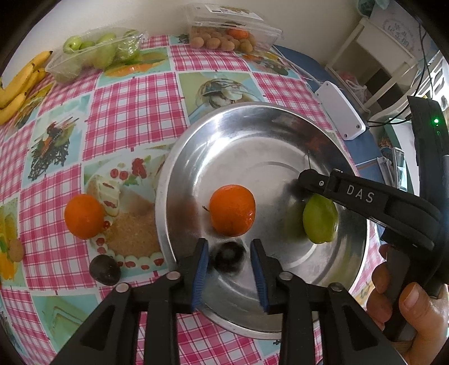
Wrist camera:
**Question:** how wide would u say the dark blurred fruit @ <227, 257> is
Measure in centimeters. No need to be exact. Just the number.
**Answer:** 3

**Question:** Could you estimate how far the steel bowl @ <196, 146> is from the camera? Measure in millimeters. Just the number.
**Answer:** 143

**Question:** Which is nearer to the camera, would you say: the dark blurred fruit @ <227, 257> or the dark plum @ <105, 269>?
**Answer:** dark plum

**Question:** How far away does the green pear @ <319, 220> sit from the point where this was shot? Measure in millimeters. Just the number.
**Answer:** 145

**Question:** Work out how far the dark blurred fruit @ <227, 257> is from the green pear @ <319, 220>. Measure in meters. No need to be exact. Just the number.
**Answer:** 0.09

